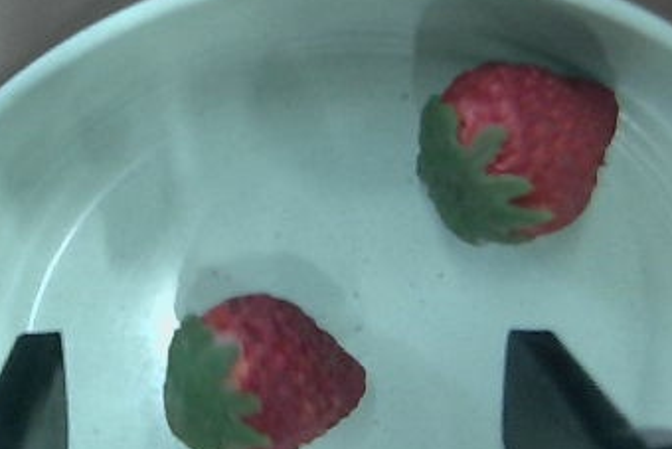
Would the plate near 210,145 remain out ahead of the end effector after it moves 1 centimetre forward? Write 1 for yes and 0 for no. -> 1
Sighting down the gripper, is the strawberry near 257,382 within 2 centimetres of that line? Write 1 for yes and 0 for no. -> 1
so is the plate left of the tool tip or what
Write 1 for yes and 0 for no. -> 1
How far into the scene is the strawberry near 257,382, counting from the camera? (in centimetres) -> 16.9 centimetres
